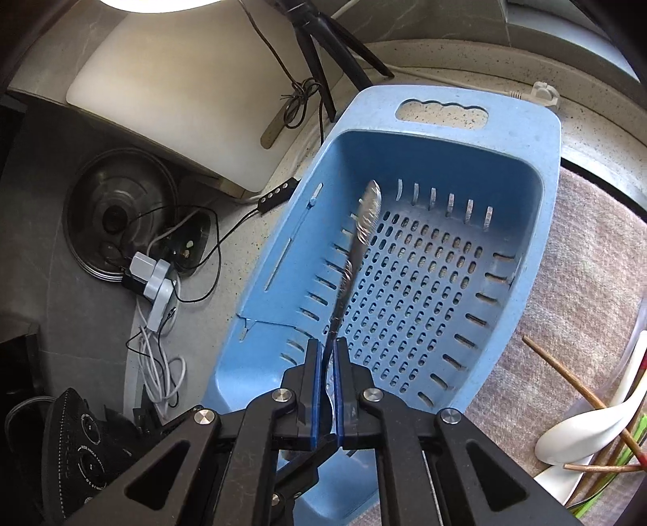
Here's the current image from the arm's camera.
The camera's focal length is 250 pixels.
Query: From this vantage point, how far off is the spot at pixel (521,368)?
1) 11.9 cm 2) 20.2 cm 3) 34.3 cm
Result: 1
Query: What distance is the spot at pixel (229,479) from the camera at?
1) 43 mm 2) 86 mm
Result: 1
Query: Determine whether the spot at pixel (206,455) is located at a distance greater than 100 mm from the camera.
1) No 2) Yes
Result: 1
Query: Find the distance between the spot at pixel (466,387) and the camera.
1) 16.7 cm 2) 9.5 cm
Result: 2
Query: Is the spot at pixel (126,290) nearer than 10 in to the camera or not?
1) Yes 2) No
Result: 2
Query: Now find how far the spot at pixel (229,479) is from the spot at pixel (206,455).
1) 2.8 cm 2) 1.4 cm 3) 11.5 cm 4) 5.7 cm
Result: 2
